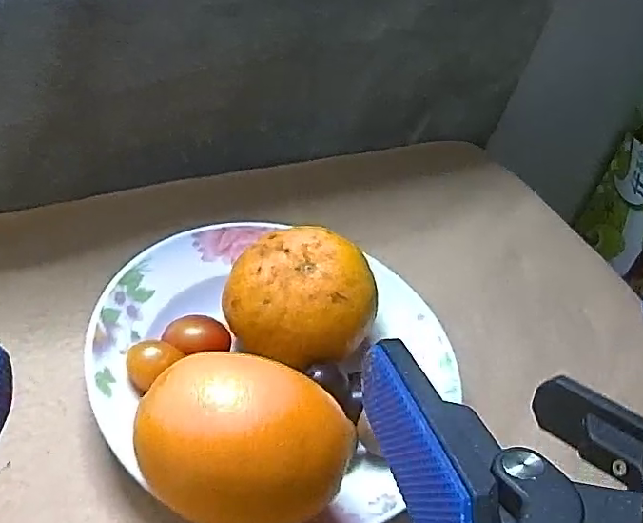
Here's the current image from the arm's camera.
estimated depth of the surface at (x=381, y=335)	32 centimeters
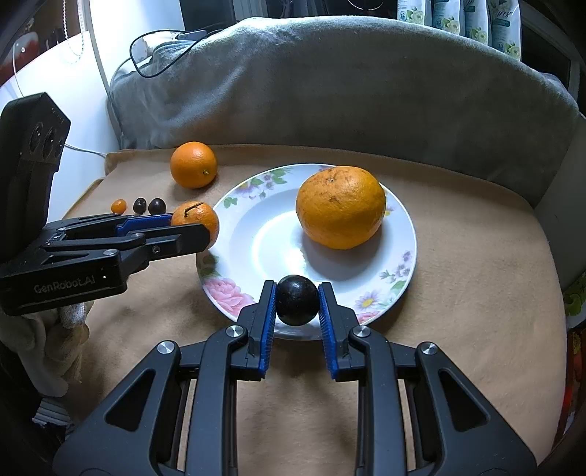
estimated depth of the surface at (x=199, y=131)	30 centimeters
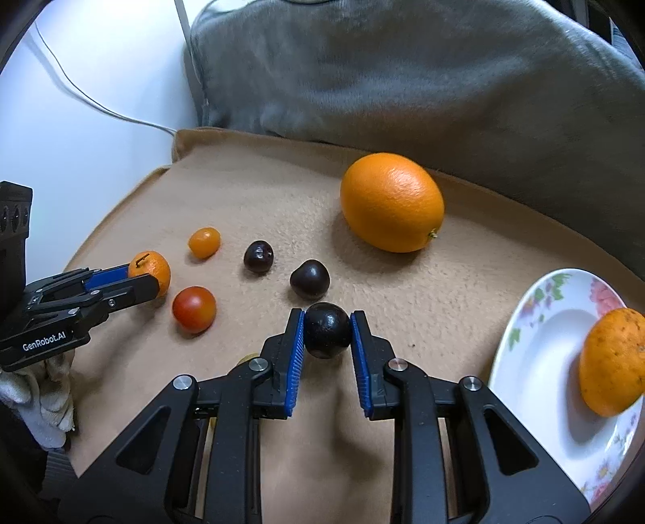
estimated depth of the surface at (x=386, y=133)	18 centimeters
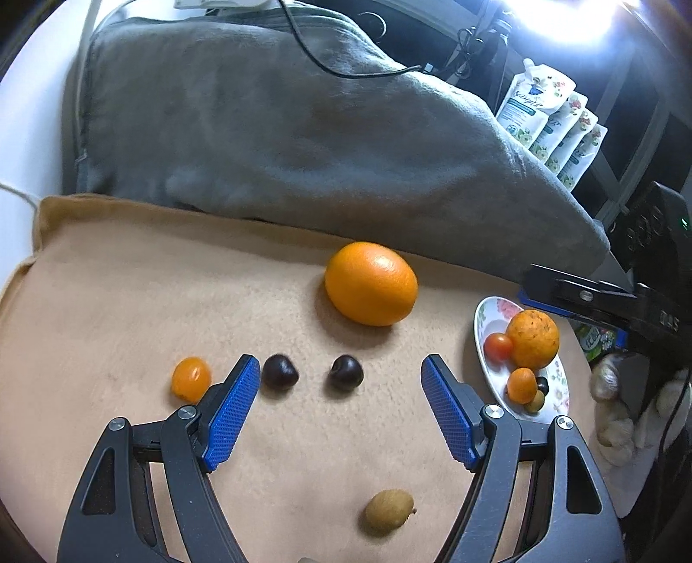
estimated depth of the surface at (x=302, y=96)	16 centimeters
